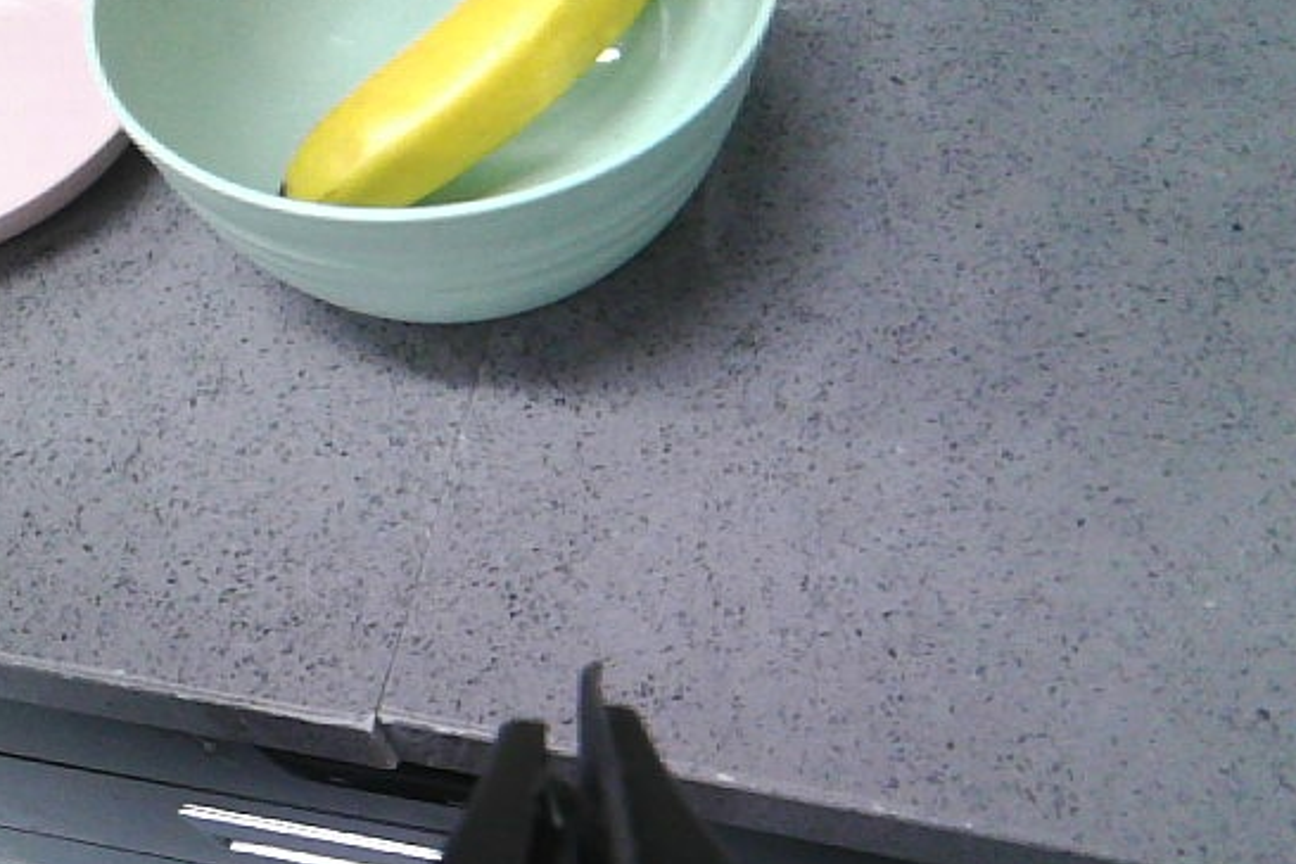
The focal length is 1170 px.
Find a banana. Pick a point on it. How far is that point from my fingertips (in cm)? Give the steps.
Where the fingertips would meet: pixel (580, 808), depth ≈ 11.7 cm
Banana: pixel (487, 67), depth ≈ 36.0 cm
Forward = object depth − fingertip depth = 36.0 − 11.7 = 24.3 cm
Right of the fingertips ≈ -2.2 cm
Down from the fingertips ≈ -16.1 cm
Straight-line distance = √(forward² + right² + down²) = √(24.3² + (-2.2)² + (-16.1)²) = 29.2 cm
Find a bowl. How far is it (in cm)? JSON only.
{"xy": [513, 231], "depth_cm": 29.1}
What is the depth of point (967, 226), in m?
0.390
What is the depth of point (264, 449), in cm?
36.5
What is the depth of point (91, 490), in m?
0.362
